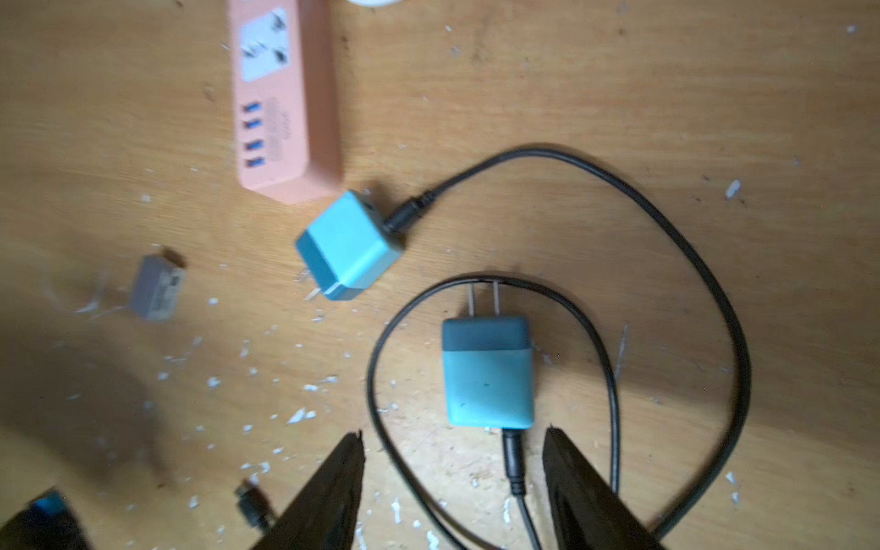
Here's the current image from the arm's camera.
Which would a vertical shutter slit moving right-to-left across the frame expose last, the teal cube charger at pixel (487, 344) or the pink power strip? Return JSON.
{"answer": "the pink power strip"}
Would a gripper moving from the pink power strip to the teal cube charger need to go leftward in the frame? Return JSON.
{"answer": "no"}
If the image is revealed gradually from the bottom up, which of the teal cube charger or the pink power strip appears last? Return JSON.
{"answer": "the pink power strip"}
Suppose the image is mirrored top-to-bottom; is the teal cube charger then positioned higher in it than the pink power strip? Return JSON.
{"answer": "yes"}
